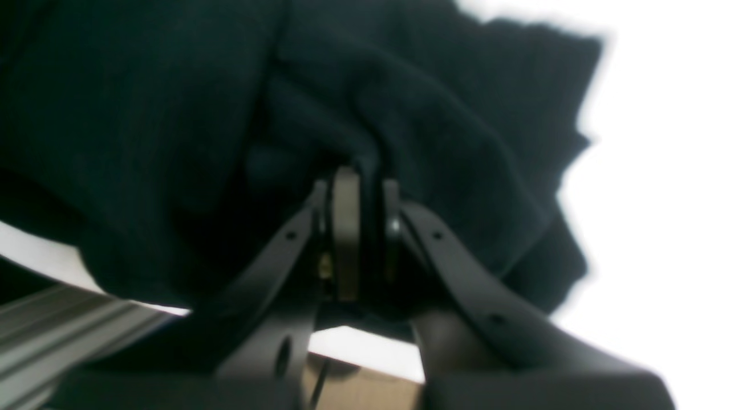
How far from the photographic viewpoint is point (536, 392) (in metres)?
0.038

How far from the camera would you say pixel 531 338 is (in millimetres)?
52
